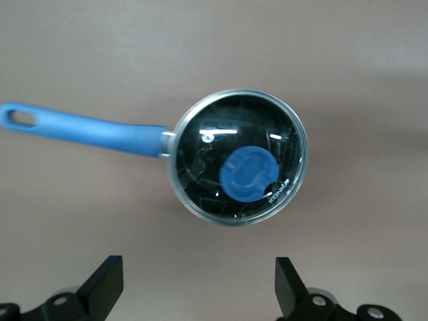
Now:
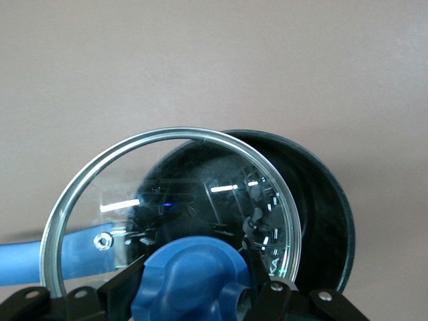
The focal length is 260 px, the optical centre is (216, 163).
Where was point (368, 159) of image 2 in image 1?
[321, 135]
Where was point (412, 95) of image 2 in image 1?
[359, 103]
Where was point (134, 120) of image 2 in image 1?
[182, 60]
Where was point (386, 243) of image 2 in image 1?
[313, 189]
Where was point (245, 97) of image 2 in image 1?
[261, 69]
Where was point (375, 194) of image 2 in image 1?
[318, 158]
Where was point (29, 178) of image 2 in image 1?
[87, 78]
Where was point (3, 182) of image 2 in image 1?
[65, 75]
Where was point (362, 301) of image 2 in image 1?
[288, 221]
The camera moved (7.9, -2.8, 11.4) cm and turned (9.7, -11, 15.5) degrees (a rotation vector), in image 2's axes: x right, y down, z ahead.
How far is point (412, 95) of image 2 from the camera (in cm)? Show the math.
In image 1: (359, 103)
Lens distortion: small
With the camera's turn undone = (359, 103) rotated by (-9.7, 11, -15.5) degrees = (406, 97)
Disparity in x = 406 - 412 = -6 px, too small to triangulate
Estimated depth ≈ 26.2 cm
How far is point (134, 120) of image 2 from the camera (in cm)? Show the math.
In image 1: (182, 60)
Lens distortion: small
With the camera's turn undone = (182, 60) rotated by (-9.7, 11, -15.5) degrees = (213, 114)
Disparity in x = 213 - 134 = 79 px
Pixels from centre = 213 - 216 = -3 px
Depth = (focal length · move right - pixels from centre · move ahead) / disparity = (260 · 7.9 - (-3) · 11.4) / 79 = (2054 - (-34.2)) / 79 = 2088.2 / 79 = 26.4 cm
